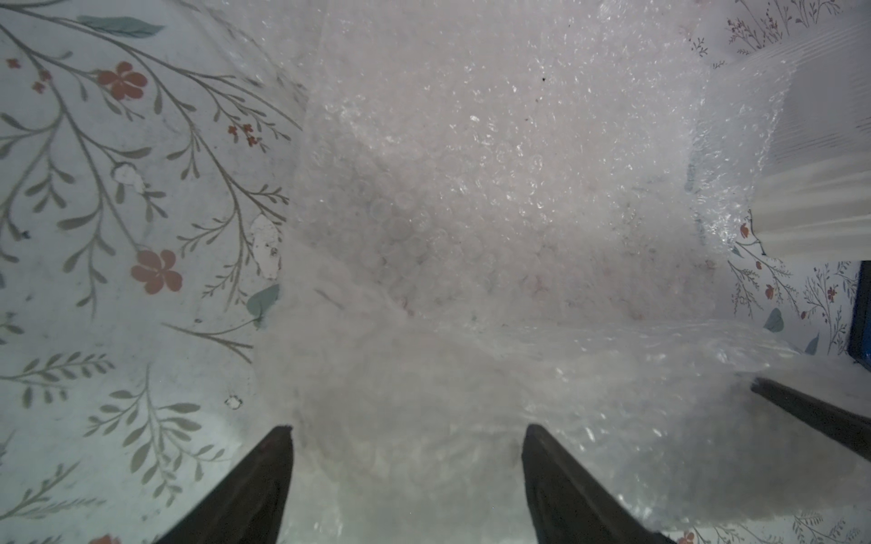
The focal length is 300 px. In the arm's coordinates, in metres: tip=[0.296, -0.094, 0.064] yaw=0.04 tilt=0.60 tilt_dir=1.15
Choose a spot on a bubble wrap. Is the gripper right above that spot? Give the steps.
Bubble wrap: at (470, 165)
Spot straight below the gripper: (384, 385)
Error right in the image ~ 0.046 m
Error up in the image ~ 0.107 m
Image right, in the arm's axes = (cos(yaw), sin(yaw)) = (cos(0.04), sin(0.04)) = (0.999, 0.040)
Image up, in the arm's axes = (-sin(yaw), cos(yaw)) = (-0.040, 0.999)
Move = error right * image right + error up * image up = 0.046 * (0.999, 0.040) + 0.107 * (-0.040, 0.999) = (0.042, 0.109) m
New position = tip + move = (0.296, -0.094) + (0.042, 0.109) = (0.338, 0.015) m
Distance to move = sqrt(0.042**2 + 0.109**2) = 0.117 m
Lined up (within 0.02 m)? 0.117 >= 0.02, so no
